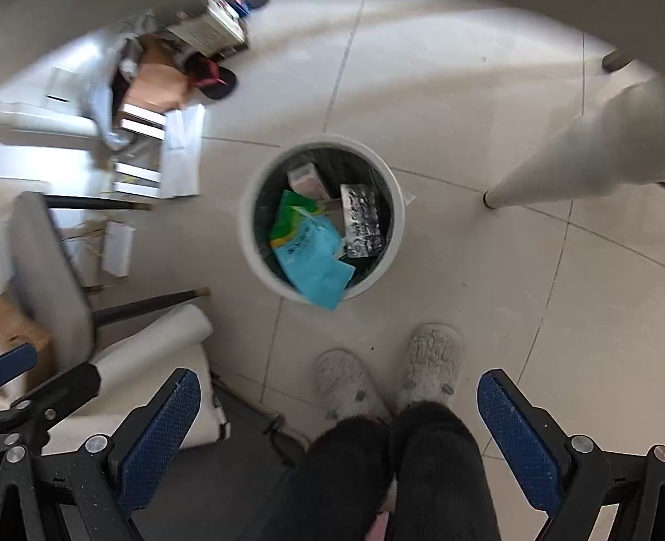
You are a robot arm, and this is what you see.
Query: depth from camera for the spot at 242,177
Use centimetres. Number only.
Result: 81.1
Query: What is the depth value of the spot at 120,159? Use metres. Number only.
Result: 0.900
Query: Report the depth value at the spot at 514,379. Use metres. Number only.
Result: 0.670
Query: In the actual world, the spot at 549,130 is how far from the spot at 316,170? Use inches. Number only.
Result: 21.6
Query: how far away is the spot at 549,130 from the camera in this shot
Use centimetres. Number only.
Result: 60.0
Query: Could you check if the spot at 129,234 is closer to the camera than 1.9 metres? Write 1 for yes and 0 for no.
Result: 1
